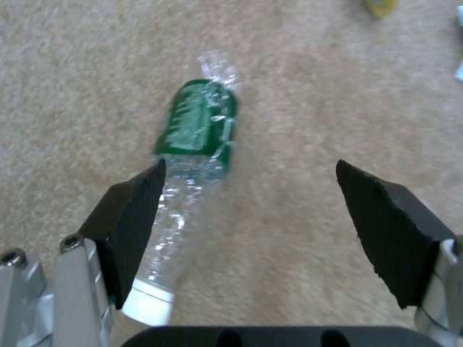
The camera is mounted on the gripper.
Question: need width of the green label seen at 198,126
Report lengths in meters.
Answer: roughly 0.061 meters

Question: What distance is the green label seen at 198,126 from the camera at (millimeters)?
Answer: roughly 202 millimeters

